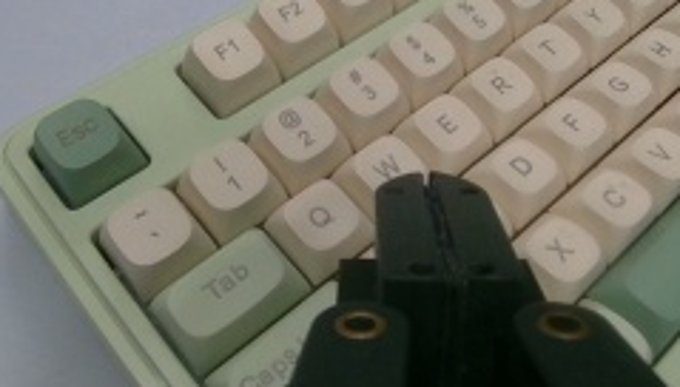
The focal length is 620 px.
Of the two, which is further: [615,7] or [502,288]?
[615,7]

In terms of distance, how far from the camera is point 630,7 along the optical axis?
16.6 centimetres

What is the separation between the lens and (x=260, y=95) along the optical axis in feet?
0.49

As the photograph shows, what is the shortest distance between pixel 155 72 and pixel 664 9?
0.14 meters

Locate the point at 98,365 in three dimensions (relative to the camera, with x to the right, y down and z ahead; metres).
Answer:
(-0.056, 0.040, 0.144)

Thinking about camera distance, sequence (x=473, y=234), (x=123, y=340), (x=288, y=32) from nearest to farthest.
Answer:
(x=473, y=234) < (x=123, y=340) < (x=288, y=32)

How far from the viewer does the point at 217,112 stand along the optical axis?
0.15m

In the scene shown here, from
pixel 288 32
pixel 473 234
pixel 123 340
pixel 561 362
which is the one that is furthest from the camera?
pixel 288 32

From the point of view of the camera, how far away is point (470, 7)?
0.16 m

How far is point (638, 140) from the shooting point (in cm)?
14.3

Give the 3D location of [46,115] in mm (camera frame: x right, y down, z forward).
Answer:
(-68, -18, 145)

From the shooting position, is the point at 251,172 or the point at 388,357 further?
the point at 251,172

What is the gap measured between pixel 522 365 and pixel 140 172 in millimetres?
100

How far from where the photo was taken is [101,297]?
0.408ft

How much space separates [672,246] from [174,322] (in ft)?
0.34

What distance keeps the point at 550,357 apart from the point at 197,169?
8.8 cm

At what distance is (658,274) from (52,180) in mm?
130

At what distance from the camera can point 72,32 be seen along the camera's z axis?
20.1 cm

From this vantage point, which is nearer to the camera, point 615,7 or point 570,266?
point 570,266

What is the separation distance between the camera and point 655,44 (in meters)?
0.16

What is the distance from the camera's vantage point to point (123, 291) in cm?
12.4

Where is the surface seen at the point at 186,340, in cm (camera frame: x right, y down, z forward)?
(-2.8, 2.7, 11.6)

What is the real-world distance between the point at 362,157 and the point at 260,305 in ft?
0.13
